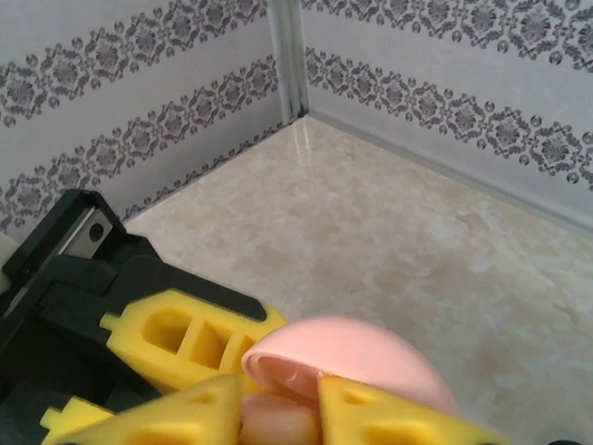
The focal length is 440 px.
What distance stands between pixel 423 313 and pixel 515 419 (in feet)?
0.422

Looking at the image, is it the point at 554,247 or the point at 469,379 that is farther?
the point at 554,247

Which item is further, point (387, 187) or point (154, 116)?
point (154, 116)

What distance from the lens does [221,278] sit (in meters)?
0.539

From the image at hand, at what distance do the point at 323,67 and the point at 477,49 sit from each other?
28.5 cm

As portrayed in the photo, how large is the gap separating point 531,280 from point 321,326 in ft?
1.549

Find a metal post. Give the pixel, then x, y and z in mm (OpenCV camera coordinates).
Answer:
(284, 38), at (-21, -316, 759)

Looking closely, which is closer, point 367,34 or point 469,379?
point 469,379

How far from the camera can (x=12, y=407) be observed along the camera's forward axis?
0.092m

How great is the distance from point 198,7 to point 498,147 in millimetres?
469

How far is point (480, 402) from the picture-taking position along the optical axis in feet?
1.302

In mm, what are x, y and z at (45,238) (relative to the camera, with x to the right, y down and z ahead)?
(-73, 4, 123)

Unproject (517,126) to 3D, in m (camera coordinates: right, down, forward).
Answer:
(0.275, -0.119, 0.556)

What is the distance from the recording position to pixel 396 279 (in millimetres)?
509

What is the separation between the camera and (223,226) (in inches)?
23.95

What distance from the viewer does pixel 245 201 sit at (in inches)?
25.29

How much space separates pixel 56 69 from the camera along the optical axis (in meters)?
0.549

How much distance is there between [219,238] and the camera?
0.592 metres
